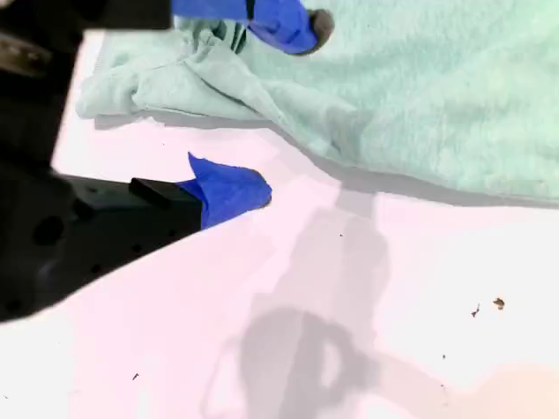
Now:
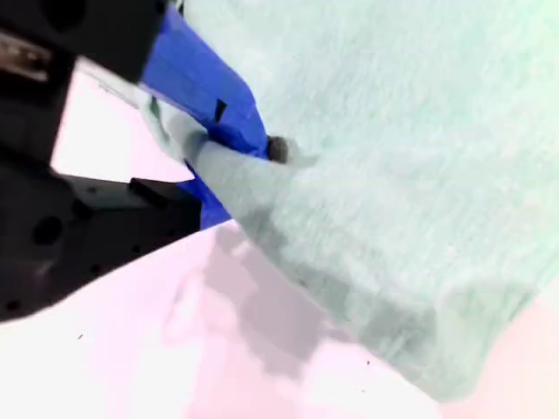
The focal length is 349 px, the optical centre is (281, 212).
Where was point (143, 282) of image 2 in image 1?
[192, 325]
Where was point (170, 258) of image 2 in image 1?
[220, 298]
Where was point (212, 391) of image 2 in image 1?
out of view
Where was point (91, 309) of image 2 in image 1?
[136, 358]
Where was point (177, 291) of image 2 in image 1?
[231, 329]
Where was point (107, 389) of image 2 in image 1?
out of view
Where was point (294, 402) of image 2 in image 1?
out of view
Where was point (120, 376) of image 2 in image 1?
out of view
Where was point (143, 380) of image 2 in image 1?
out of view
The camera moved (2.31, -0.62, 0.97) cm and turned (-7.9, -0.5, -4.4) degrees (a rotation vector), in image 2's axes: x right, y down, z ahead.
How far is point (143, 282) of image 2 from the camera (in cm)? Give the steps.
In image 1: (192, 325)
Lens distortion: small
With the camera's turn undone = (192, 325) rotated by (7.9, 0.5, 4.4) degrees = (192, 267)
Parallax in x = 192 - 143 = 49 px
Pixels from centre = 192 - 281 = -89 px
Depth = (focal length * move right - pixels from centre * move ahead) / parallax = (349 * 2.31 - (-89) * 0.97) / 49 = (806.19 - (-86.33)) / 49 = 892.52 / 49 = 18.2 cm
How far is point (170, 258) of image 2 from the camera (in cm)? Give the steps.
In image 1: (220, 298)
Lens distortion: small
With the camera's turn undone = (220, 298) rotated by (7.9, 0.5, 4.4) degrees = (220, 244)
Parallax in x = 220 - 170 = 50 px
Pixels from centre = 220 - 281 = -61 px
Depth = (focal length * move right - pixels from centre * move ahead) / parallax = (349 * 2.31 - (-61) * 0.97) / 50 = (806.19 - (-59.17)) / 50 = 865.36 / 50 = 17.3 cm
